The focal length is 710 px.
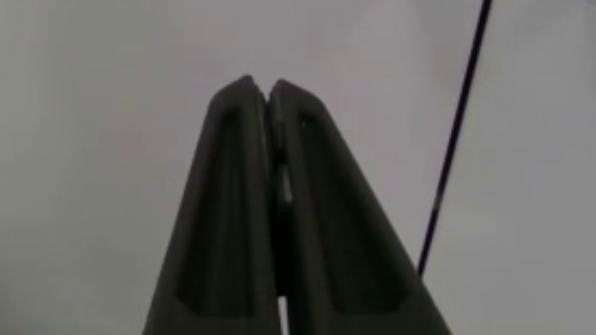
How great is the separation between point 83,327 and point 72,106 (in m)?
0.264

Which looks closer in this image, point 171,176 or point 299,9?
point 299,9

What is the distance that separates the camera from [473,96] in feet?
1.309

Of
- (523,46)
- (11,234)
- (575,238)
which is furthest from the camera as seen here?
(11,234)

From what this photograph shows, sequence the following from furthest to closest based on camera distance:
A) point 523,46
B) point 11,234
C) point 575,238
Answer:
1. point 11,234
2. point 575,238
3. point 523,46

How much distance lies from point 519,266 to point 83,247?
32.8 centimetres

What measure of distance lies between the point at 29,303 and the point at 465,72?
0.458 m

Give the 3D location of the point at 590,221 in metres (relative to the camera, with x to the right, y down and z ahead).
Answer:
(0.172, 0.031, 0.443)

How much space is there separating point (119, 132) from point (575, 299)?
12.63 inches

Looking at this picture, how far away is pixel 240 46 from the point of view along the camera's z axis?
402mm

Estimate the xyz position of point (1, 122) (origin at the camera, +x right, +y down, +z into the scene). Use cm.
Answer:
(-21.7, -3.3, 48.7)

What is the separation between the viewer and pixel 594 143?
0.406 m

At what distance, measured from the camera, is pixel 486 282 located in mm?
493

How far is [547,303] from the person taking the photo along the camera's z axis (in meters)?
0.495

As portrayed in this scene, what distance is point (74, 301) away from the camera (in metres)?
0.613

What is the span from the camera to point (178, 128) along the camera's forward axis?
1.490ft

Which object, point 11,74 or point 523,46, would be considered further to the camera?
point 11,74

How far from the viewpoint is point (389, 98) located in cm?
40.7

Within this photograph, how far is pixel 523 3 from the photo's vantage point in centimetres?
35.9

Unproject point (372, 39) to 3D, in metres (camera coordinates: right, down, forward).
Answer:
(0.039, -0.070, 0.385)

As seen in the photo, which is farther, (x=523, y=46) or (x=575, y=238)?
(x=575, y=238)

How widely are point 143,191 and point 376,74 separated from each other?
7.78 inches

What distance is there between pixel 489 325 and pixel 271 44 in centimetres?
26.4
